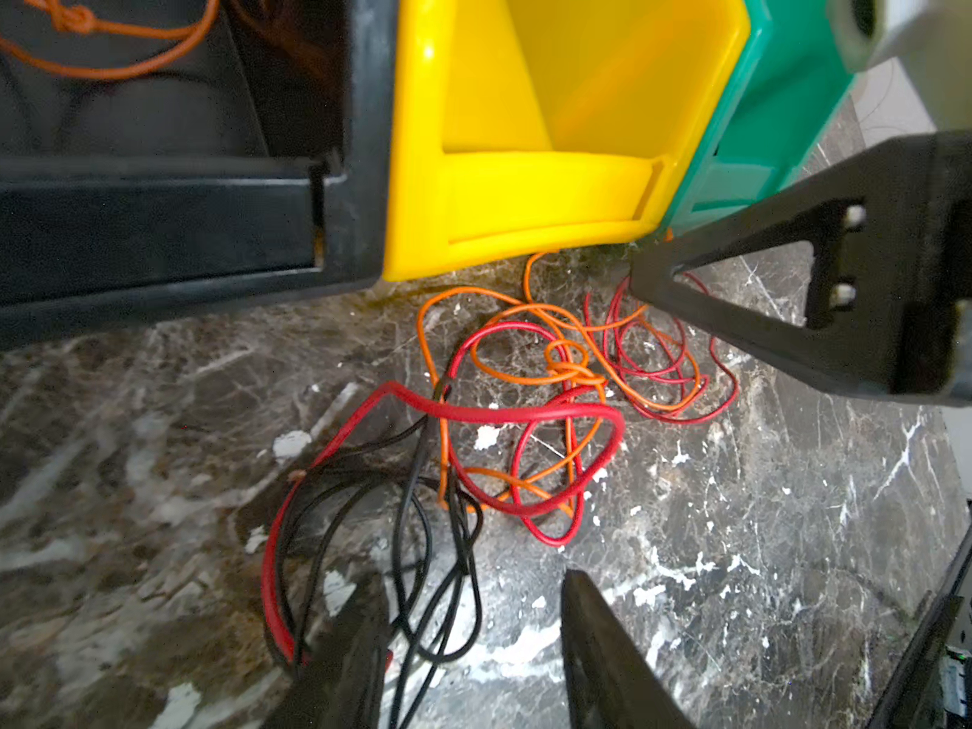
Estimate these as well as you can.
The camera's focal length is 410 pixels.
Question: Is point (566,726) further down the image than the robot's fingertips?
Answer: Yes.

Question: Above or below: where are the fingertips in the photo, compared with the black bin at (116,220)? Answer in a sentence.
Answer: The fingertips appear below the black bin at (116,220) in the photo.

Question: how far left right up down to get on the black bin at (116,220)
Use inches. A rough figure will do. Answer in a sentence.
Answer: Adjust 2 inches to the left and 3 inches up.

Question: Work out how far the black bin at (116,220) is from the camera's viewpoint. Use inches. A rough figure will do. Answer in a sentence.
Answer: Its depth is about 3 inches.

